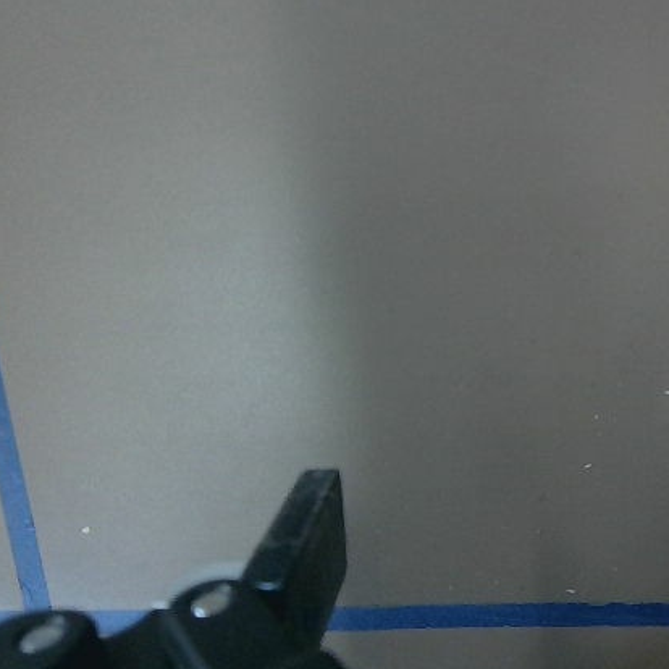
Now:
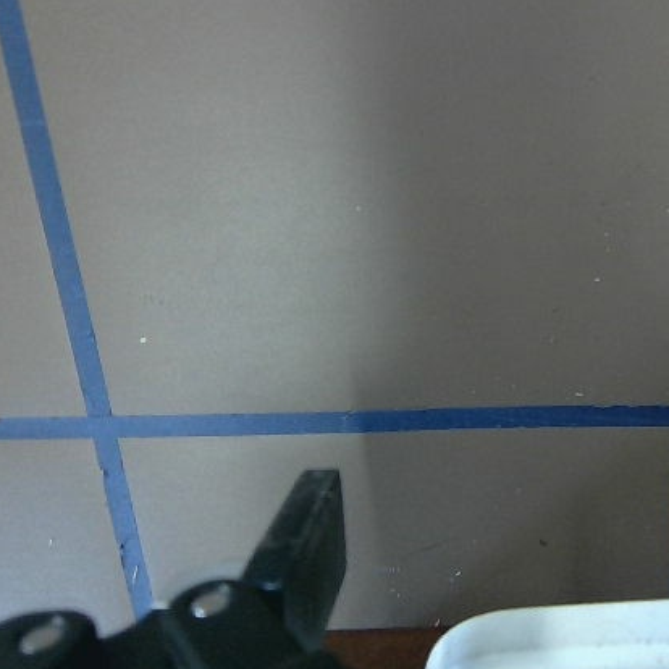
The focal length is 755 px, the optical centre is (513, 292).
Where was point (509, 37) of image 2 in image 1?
[486, 211]
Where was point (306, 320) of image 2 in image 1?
[265, 510]
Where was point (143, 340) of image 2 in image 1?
[86, 530]
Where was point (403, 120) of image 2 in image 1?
[371, 297]
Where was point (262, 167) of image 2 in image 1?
[217, 347]
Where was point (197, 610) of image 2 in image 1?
on the gripper
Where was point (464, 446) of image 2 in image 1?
[442, 647]
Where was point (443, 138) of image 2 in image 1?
[415, 316]
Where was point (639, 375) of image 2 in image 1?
[638, 570]
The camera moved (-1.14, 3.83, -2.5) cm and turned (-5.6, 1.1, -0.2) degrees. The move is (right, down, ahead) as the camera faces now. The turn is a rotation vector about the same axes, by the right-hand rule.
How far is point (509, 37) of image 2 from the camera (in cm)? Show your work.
Match in image 1: (486, 211)
Lens distortion: small
With the camera's turn undone = (486, 211) rotated by (5.6, -1.1, 0.2) degrees = (471, 135)
Disparity in y = 135 − 37 = 98 px
Pixels from centre = 135 − 292 = -157 px
Depth = (focal length × move down − pixels from centre × move ahead) ÷ disparity = (755 × 3.83 − (-157) × (-2.5)) ÷ 98 = (2891.65 − 392.5) ÷ 98 = 2499.15 ÷ 98 = 25.5 cm
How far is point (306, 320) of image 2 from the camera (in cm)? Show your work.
Match in image 1: (265, 510)
Lens distortion: small
With the camera's turn undone = (265, 510) rotated by (5.6, -1.1, 0.2) degrees = (254, 432)
Disparity in y = 432 − 320 = 112 px
Pixels from centre = 432 − 292 = 140 px
Depth = (focal length × move down − pixels from centre × move ahead) ÷ disparity = (755 × 3.83 − 140 × (-2.5)) ÷ 112 = (2891.65 − (-350)) ÷ 112 = 3241.65 ÷ 112 = 28.9 cm
